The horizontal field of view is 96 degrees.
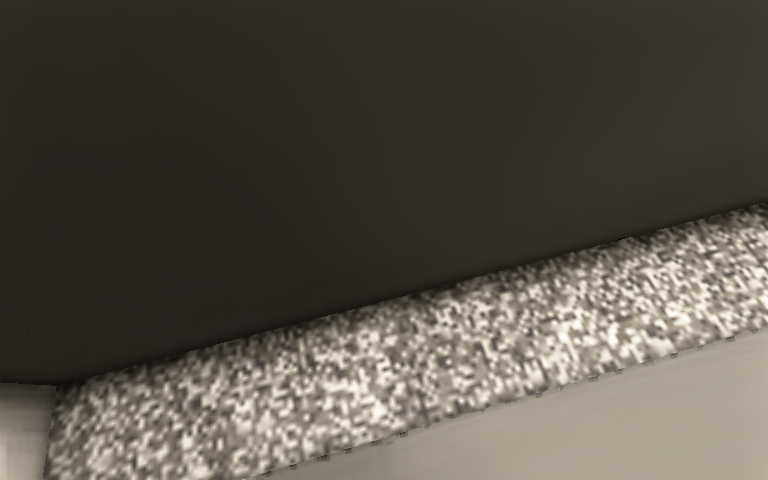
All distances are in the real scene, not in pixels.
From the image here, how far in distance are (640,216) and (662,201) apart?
0.025 metres

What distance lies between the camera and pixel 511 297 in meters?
0.356

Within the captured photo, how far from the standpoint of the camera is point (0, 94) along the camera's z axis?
9.2 cm

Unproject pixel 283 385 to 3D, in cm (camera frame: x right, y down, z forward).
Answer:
(-9.5, 13.8, 32.6)

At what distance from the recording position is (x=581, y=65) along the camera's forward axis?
136 millimetres

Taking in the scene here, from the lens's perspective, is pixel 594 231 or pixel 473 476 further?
pixel 594 231

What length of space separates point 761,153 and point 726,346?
0.490 feet

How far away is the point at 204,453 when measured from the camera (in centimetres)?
30.4

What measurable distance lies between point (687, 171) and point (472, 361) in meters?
0.231

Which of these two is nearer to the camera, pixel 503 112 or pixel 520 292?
pixel 503 112

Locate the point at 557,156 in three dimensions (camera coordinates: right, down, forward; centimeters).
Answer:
(9.7, -4.6, 19.2)

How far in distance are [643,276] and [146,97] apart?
43.7 cm

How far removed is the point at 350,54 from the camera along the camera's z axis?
10.7cm

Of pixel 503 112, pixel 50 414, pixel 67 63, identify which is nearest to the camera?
pixel 67 63

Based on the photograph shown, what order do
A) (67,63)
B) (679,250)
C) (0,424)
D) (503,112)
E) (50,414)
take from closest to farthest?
(67,63), (503,112), (0,424), (50,414), (679,250)

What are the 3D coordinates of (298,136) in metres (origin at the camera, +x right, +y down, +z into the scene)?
(-0.033, -0.039, 0.131)

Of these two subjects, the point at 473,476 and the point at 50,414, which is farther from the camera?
the point at 50,414

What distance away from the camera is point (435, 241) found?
25.4cm

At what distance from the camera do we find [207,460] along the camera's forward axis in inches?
11.87

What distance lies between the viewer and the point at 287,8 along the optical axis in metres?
0.091

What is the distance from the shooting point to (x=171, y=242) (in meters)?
0.172

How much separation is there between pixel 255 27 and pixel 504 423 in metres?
0.199

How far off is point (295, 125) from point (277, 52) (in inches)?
1.12
